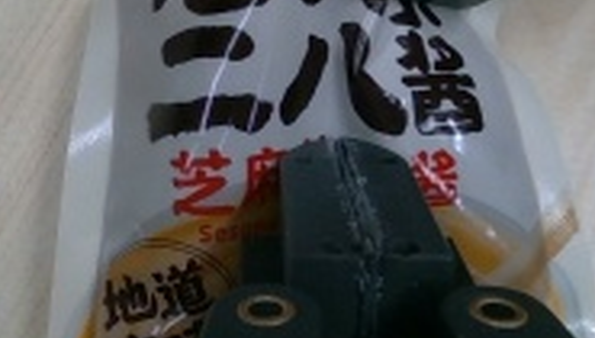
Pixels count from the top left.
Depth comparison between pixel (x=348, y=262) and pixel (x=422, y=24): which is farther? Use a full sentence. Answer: For pixel (x=348, y=262) versus pixel (x=422, y=24), the deeper object is pixel (x=422, y=24).
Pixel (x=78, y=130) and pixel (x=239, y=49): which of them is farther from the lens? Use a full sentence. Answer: Comparing pixel (x=239, y=49) and pixel (x=78, y=130), the more distant object is pixel (x=78, y=130).
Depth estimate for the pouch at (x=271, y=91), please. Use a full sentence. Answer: In camera coordinates, the pouch at (x=271, y=91) has a depth of 3.4 in.
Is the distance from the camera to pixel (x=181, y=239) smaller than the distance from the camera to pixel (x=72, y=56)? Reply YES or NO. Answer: YES
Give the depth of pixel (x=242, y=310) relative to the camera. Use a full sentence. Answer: Pixel (x=242, y=310) has a depth from the camera of 2.6 in.
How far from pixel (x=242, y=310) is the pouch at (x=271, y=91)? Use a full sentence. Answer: The direct distance between the pouch at (x=271, y=91) and pixel (x=242, y=310) works out to 1.2 in.
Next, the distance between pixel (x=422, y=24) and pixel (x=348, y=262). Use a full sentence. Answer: The distance separating pixel (x=422, y=24) and pixel (x=348, y=262) is roughly 1.5 in.
